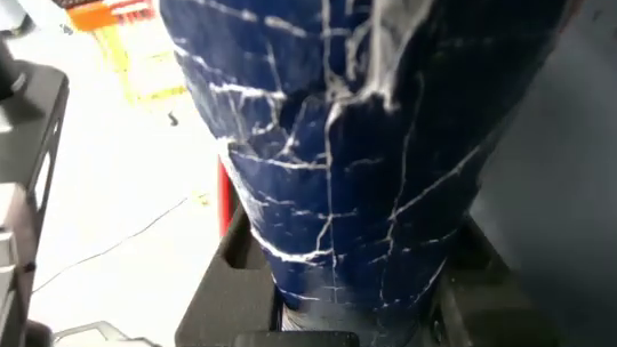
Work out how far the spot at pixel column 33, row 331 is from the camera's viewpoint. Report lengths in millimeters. It's 355 mm away.
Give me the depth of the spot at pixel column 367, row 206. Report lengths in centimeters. It's roughly 5.6 cm from the lens.
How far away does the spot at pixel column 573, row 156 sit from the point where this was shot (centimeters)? The camera is 23.6 cm from the spot at pixel column 573, row 156.
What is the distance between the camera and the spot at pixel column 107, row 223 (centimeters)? Maybe 137.3 cm.
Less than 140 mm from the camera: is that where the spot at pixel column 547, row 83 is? no
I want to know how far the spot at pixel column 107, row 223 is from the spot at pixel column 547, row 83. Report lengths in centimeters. About 144.2 cm, straight-line.
